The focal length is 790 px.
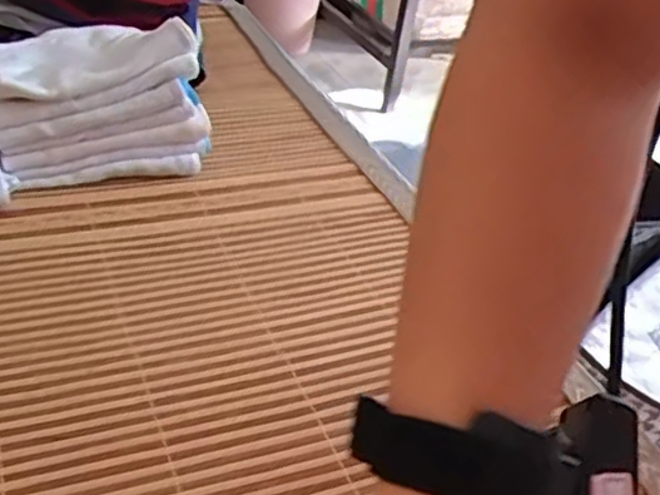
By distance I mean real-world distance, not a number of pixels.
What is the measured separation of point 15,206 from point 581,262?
41.2 cm

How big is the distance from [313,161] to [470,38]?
1.206ft

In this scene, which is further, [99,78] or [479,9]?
[99,78]

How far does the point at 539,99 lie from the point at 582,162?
0.079 ft

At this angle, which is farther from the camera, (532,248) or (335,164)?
(335,164)

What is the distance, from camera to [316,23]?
2.234 meters

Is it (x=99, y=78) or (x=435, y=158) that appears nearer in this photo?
(x=435, y=158)

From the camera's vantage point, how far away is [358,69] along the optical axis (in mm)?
2140

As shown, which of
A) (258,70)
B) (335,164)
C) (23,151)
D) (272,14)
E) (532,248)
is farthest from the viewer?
(272,14)

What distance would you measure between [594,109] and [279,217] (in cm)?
34.1

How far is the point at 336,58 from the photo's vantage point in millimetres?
2187

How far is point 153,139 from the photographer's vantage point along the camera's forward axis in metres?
0.580

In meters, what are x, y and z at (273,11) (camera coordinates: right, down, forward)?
(-0.155, -0.646, 2.169)

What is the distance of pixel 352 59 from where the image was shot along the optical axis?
216.4 cm

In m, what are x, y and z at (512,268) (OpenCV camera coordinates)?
(0.057, 0.007, 0.249)

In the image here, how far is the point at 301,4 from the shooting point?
215.7 cm

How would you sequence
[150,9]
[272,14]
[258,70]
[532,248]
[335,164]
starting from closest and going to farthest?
1. [532,248]
2. [335,164]
3. [150,9]
4. [258,70]
5. [272,14]

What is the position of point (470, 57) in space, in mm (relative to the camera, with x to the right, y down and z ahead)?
(47, -64, 270)

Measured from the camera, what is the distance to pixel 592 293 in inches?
10.36

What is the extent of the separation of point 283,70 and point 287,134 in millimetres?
104

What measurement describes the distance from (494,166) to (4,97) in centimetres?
39.9

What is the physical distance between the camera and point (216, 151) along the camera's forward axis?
637 mm

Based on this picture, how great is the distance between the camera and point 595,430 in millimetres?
273
